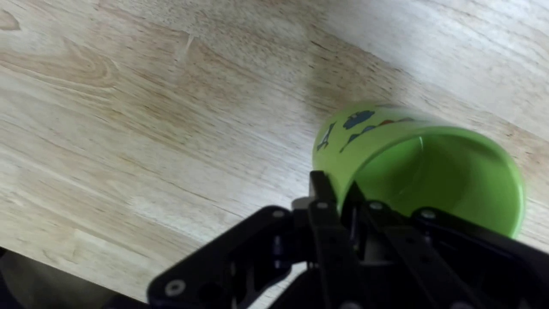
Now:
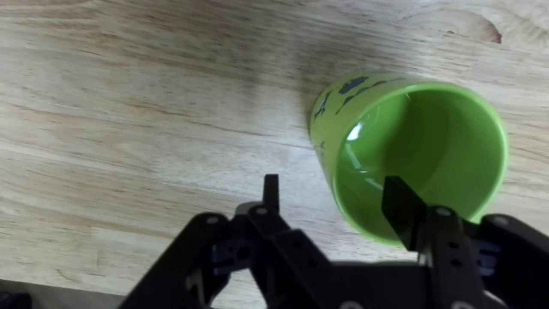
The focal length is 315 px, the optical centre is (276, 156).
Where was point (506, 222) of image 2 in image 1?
on the gripper
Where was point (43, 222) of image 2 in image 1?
[41, 217]
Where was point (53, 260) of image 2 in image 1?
[42, 243]
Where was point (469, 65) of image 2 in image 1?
hidden
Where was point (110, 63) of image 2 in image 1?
[113, 128]
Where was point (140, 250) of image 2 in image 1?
[105, 252]
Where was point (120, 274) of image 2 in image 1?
[88, 265]
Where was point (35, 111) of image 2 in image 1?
[54, 145]
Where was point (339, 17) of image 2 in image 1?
[276, 139]
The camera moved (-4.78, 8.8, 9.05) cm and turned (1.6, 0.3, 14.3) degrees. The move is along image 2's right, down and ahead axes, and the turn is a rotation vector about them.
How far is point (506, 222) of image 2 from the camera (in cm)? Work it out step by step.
Match in image 1: it moves with the camera, so can't triangulate
Depth ≈ 11.4 cm
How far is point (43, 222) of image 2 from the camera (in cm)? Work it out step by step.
Match in image 1: (41, 217)
Lens distortion: small
With the camera's turn undone = (41, 217) rotated by (-1.6, -0.3, -14.3) degrees = (60, 284)
Shift in y = 284 - 222 = 62 px
Pixels from centre = 284 - 156 = 128 px
Depth = (focal length × move down - pixels from centre × move ahead) / shift = (315 × 8.8 - 128 × 9.05) / 62 = (2772 - 1158.4) / 62 = 1613.6 / 62 = 26.0 cm
